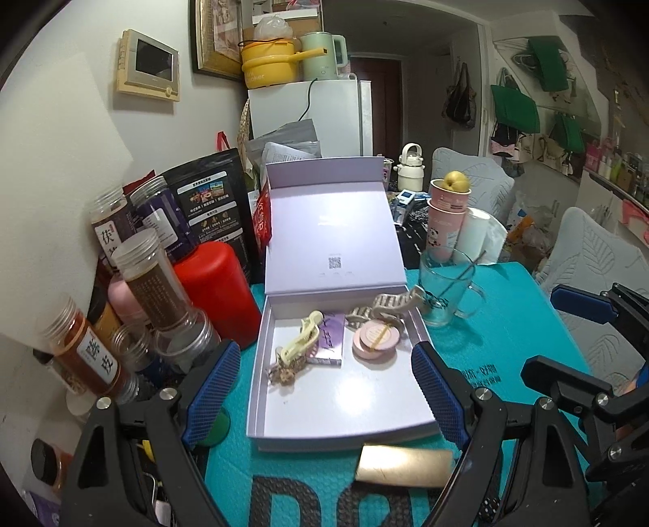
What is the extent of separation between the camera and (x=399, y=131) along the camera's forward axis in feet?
10.643

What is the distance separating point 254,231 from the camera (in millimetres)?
434

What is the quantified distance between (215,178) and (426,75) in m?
3.187

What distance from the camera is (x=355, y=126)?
2.965ft

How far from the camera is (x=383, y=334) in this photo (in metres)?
0.327

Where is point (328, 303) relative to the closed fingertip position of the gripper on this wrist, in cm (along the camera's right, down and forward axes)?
(0.8, 1.2, 26.0)

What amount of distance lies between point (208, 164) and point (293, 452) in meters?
0.424

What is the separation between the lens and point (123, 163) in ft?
0.904

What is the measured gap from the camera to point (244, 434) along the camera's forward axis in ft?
0.831

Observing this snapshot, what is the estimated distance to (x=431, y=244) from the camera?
1.652 feet

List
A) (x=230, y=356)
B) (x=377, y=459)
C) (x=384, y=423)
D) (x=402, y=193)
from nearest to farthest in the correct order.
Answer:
1. (x=230, y=356)
2. (x=377, y=459)
3. (x=384, y=423)
4. (x=402, y=193)

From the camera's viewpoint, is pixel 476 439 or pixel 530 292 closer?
pixel 476 439

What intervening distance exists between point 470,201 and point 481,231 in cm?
29.6

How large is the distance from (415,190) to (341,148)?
14.46 inches

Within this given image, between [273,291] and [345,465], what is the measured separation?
0.267 meters

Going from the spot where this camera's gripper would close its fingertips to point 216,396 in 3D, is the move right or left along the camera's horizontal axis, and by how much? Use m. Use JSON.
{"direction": "left", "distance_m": 0.041}

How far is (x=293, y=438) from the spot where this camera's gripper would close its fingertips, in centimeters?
14.8

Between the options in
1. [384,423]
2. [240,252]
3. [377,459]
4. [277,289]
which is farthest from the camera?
[240,252]

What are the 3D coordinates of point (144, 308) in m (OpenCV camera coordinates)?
(-0.196, 0.037, 0.220)

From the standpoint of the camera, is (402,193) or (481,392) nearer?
(481,392)

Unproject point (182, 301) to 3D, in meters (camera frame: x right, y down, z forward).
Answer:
(-0.158, 0.031, 0.248)

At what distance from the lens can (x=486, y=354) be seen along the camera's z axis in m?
0.313

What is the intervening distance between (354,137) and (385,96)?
295.9cm

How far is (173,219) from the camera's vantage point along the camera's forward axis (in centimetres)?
28.6

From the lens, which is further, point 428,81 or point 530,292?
point 428,81

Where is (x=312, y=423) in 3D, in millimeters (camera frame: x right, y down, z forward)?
(-13, 183, 265)

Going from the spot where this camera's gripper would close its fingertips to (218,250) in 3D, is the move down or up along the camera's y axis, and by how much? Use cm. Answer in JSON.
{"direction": "up", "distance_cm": 6.7}
